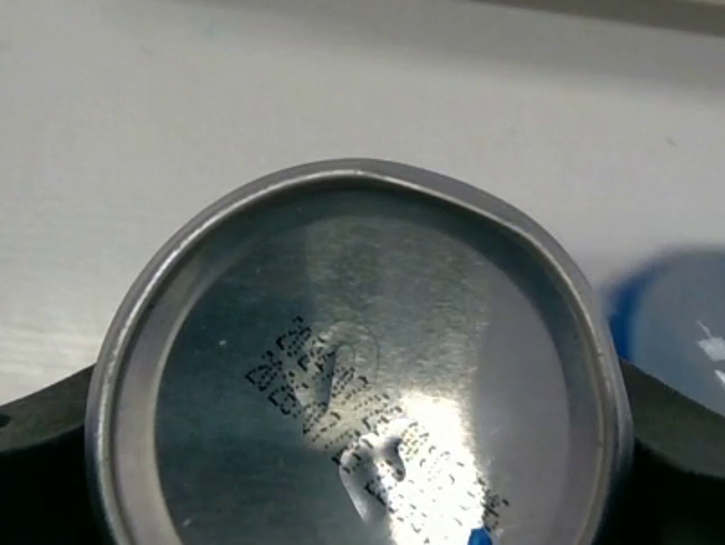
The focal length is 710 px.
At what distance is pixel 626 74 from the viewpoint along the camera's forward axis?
38.1cm

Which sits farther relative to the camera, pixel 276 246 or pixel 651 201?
pixel 651 201

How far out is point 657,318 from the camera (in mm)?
167

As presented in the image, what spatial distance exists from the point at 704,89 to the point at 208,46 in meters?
0.28

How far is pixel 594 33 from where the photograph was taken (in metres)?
0.39

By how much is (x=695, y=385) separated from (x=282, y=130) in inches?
9.21

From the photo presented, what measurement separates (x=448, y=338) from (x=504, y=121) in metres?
0.30

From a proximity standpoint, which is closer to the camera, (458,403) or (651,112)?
(458,403)

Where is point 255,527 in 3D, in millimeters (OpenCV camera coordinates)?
(-11, 27, 78)

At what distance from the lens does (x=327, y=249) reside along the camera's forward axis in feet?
0.27

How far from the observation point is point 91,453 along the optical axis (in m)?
0.08

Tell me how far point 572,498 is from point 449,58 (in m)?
0.32

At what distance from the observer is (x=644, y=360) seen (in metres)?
0.16

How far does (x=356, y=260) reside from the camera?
0.08m

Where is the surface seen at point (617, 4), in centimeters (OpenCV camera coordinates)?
(15.0, -15.8, 39.4)

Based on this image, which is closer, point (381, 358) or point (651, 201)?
point (381, 358)

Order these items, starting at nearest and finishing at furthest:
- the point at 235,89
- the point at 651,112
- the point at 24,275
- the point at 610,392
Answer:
the point at 610,392 < the point at 24,275 < the point at 235,89 < the point at 651,112

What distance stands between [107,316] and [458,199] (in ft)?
0.83

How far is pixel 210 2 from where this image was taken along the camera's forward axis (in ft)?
1.15

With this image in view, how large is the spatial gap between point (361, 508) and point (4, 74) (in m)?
0.32

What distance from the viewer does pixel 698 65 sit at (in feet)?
1.28

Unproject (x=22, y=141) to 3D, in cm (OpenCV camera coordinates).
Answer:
(-14.9, -5.8, 31.7)

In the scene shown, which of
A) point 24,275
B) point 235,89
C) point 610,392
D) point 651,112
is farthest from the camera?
point 651,112
